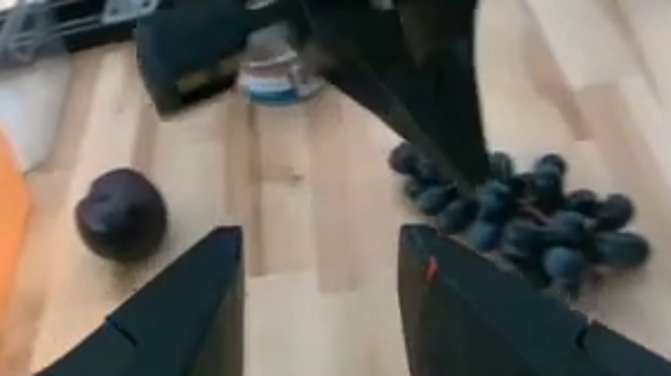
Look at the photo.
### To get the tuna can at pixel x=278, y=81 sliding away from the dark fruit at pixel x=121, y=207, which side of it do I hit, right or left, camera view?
left

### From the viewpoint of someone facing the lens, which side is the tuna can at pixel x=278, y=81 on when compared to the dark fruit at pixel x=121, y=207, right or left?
left

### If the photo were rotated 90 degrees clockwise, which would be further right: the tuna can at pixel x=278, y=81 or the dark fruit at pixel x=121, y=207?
the tuna can

